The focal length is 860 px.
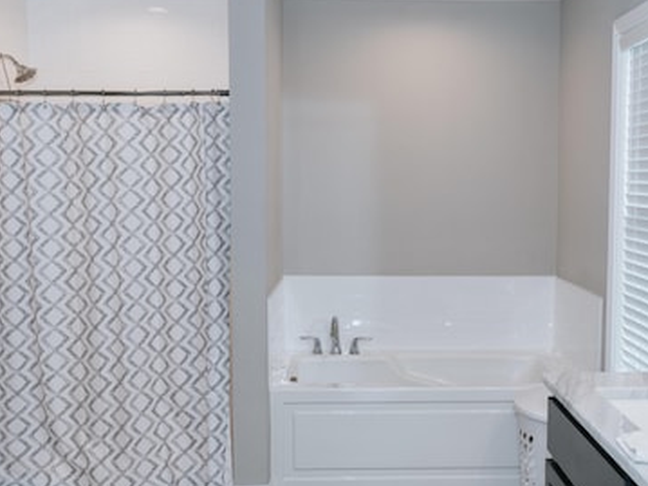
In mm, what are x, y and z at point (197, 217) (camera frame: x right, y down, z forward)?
(-552, -111, 3855)

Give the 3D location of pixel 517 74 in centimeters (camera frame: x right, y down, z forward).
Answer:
(104, -91, 457)

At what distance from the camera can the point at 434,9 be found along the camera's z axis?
4561 mm

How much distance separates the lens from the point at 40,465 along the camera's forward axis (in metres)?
3.97

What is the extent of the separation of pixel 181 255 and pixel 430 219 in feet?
4.74

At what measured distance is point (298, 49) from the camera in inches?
180

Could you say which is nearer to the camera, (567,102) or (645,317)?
(645,317)

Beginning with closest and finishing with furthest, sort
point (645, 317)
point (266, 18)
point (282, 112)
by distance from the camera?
point (645, 317), point (266, 18), point (282, 112)

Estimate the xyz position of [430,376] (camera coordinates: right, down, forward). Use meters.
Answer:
(0.56, 0.70, 4.48)

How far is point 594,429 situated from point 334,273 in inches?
109

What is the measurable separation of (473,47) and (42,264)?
2.43m

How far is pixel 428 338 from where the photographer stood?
4.68 metres

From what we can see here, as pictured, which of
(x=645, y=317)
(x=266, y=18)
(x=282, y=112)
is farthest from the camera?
(x=282, y=112)

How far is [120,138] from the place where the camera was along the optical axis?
3.86 m

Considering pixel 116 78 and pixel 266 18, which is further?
pixel 116 78

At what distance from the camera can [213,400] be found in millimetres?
3823

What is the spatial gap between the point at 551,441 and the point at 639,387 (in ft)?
1.16

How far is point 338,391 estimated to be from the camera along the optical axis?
3914 millimetres

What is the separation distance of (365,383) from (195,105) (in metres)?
1.66

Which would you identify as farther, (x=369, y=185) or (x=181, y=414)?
(x=369, y=185)

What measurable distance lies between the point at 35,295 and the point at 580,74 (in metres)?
2.74

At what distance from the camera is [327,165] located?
4.60 metres

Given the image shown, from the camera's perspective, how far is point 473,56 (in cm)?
458
